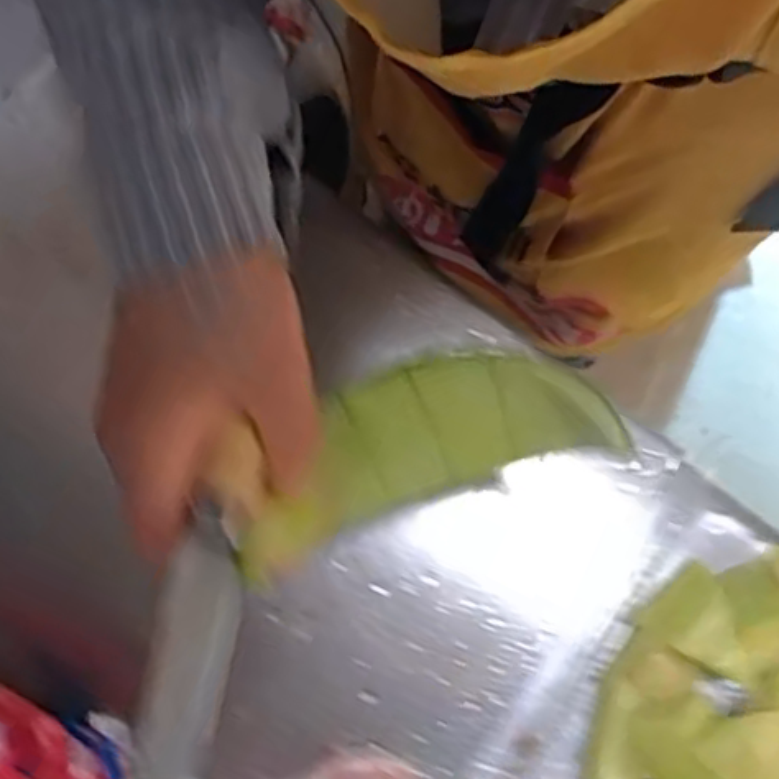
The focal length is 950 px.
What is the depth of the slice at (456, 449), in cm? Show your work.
Endpoints: (238, 548), (619, 415)
Actual size ≈ 13.9 cm
Apparent size = √((619 − 238)² + (548 − 415)²) = 404 px
Distance = focal length × actual size ÷ apparent size = 950 × 13.9 ÷ 404 = 32.7 cm
